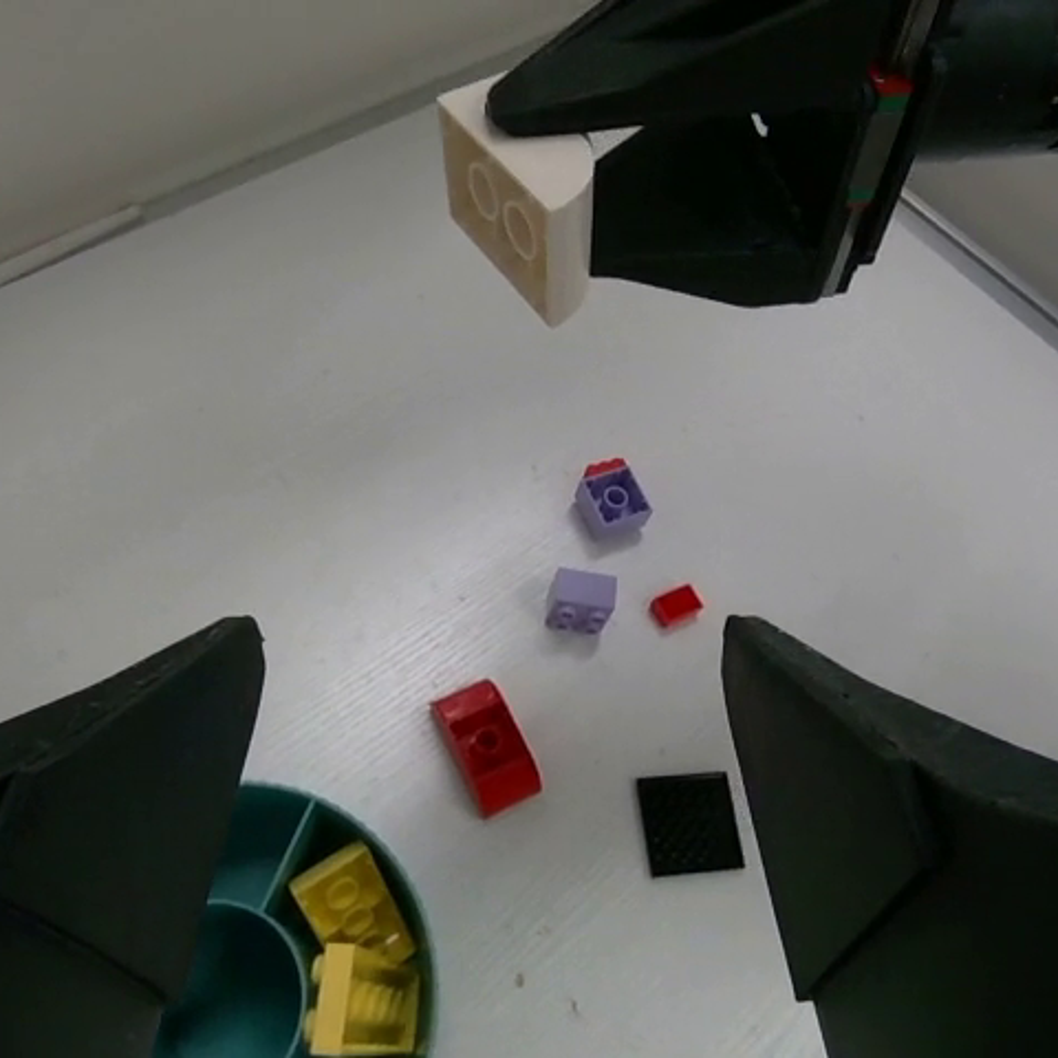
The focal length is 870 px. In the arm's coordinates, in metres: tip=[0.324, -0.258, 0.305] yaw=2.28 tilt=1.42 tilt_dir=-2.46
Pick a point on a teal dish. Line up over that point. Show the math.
Teal dish: at (245, 1001)
Where the gripper would land: (420, 888)
Error right in the image ≈ -0.069 m
Error up in the image ≈ -0.048 m
Image right, in the arm's axes = (cos(yaw), sin(yaw)) = (cos(2.28), sin(2.28)) = (-0.651, 0.759)
Image up, in the arm's axes = (-sin(yaw), cos(yaw)) = (-0.759, -0.651)
Move = error right × image right + error up × image up = -0.069 × (-0.651, 0.759) + (-0.048) × (-0.759, -0.651) = (0.081, -0.021) m
Goal = tip + move = (0.324, -0.258) + (0.081, -0.021) = (0.405, -0.279) m
Length of the move = √(0.081² + (-0.021)²) = 0.084 m
Lined up to begin with (within 0.02 m)? 0.084 ≥ 0.02, so no
